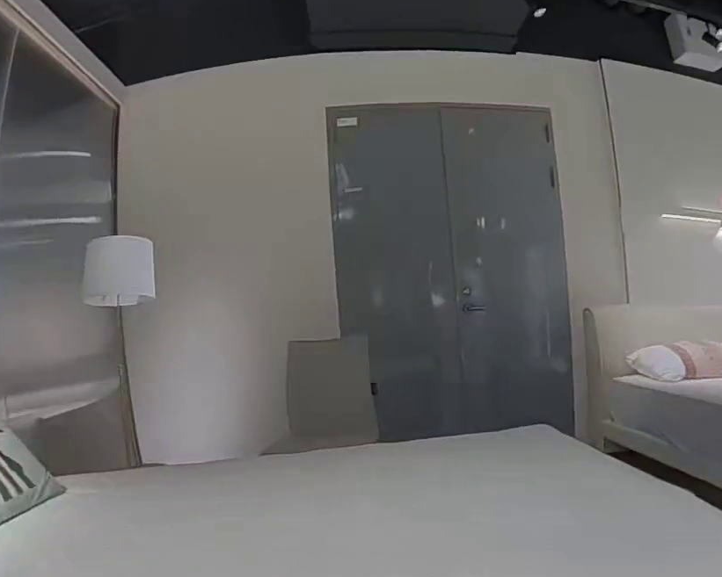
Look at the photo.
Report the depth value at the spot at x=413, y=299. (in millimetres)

3056 mm

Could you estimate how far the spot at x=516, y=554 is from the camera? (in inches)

22.4 in

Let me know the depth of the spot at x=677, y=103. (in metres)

3.218 m

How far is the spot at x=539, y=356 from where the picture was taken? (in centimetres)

301.9 cm

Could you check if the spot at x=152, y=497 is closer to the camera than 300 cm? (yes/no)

yes

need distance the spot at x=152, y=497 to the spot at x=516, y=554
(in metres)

0.874 m

